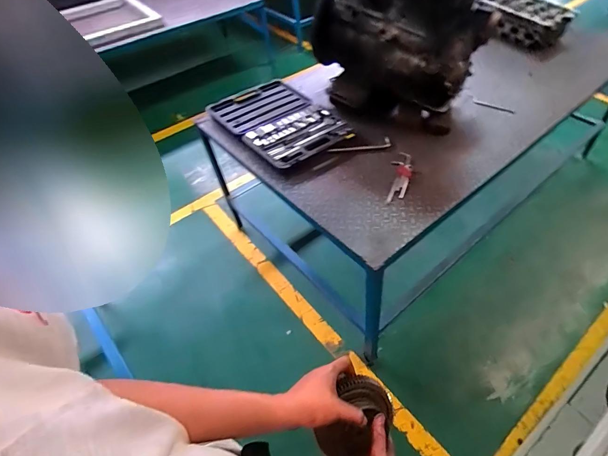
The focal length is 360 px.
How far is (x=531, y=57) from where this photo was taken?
66.49 inches

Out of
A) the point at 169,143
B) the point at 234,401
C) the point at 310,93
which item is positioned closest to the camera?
the point at 234,401

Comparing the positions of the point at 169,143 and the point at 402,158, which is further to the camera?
the point at 169,143

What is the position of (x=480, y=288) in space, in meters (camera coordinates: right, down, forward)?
(0.778, 0.265, 1.488)

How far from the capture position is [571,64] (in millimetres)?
1625

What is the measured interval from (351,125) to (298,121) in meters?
0.207

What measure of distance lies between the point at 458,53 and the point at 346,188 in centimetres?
61.3

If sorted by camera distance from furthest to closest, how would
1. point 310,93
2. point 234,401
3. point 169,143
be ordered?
point 169,143
point 310,93
point 234,401

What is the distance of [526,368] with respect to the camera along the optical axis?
4.252 ft

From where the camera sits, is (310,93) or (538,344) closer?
(538,344)

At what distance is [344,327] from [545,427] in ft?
2.671

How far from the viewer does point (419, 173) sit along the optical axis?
3.825 ft

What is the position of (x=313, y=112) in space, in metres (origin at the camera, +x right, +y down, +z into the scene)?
(0.045, -0.454, 1.440)

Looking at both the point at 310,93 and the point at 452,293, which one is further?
the point at 310,93

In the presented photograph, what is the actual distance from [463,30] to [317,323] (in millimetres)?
1294

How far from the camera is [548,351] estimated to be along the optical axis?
4.381 feet

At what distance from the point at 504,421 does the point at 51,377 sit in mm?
1424

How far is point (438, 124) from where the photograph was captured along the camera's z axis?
1352mm

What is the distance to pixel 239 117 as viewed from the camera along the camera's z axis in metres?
1.492

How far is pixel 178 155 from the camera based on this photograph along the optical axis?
8.329 feet

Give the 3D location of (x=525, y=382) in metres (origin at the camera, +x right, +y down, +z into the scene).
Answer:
(0.857, 0.595, 1.267)

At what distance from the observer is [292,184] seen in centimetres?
122.6

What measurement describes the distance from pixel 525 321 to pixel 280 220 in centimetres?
129.2
